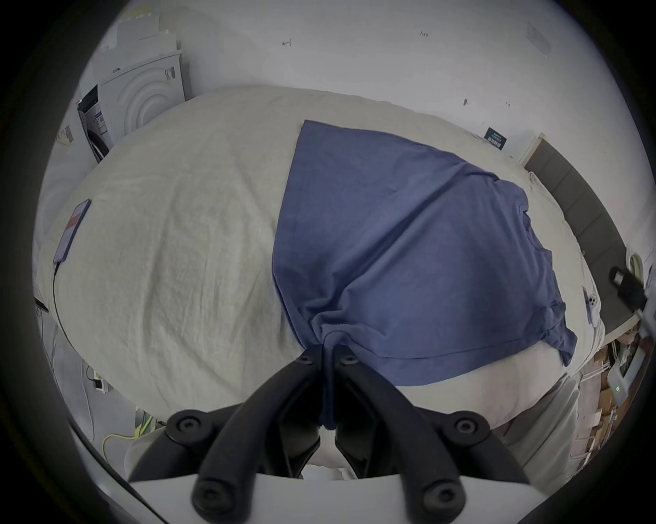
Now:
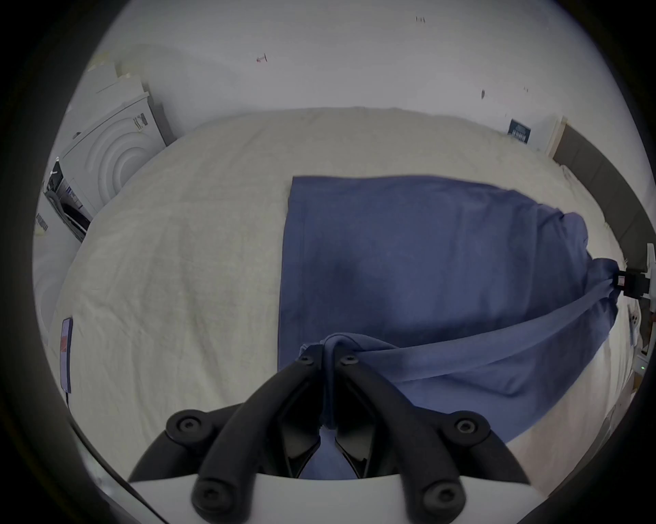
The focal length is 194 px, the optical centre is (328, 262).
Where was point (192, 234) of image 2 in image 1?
[236, 135]
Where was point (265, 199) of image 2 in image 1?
[286, 127]
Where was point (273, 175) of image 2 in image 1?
[291, 119]
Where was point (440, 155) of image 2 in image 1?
[405, 130]
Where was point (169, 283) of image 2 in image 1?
[218, 153]
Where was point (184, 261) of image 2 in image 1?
[231, 145]
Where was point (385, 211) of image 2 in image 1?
[355, 141]
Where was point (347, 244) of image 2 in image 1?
[332, 147]
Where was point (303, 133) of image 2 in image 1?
[311, 103]
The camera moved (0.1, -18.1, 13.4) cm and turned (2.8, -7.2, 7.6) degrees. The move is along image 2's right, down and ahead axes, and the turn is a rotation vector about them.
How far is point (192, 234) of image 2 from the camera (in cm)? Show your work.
Match in image 1: (236, 135)
Lens distortion: too large to triangulate
Depth by eye ≈ 21.3 cm
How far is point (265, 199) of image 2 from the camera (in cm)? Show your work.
Match in image 1: (286, 127)
Lens distortion: too large to triangulate
Depth by eye ≈ 23.9 cm
